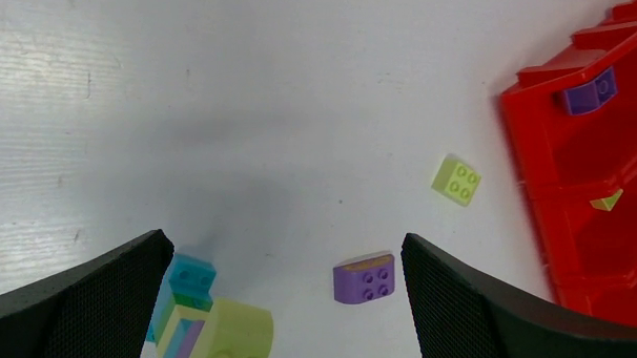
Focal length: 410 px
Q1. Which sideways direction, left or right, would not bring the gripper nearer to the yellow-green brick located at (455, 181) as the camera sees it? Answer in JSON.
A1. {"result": "left"}

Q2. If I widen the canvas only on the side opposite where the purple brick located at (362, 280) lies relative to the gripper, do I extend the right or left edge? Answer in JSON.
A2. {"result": "left"}

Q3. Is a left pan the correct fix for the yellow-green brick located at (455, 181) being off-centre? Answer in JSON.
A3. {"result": "no"}

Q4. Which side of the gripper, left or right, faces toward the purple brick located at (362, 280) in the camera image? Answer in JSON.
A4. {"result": "right"}

